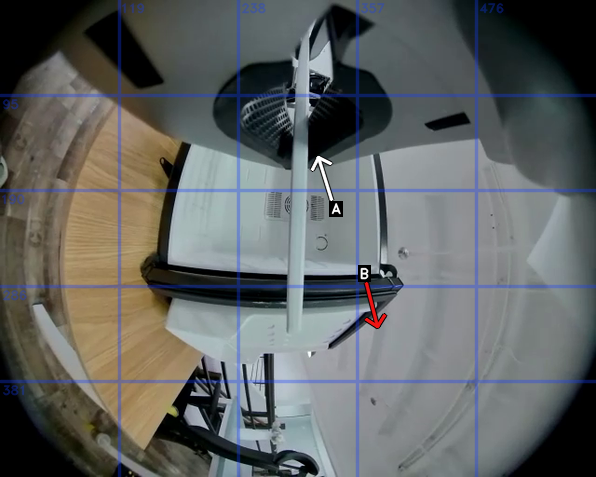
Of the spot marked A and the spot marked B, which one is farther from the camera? The spot marked B.
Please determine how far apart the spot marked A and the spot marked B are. 370.1 centimeters.
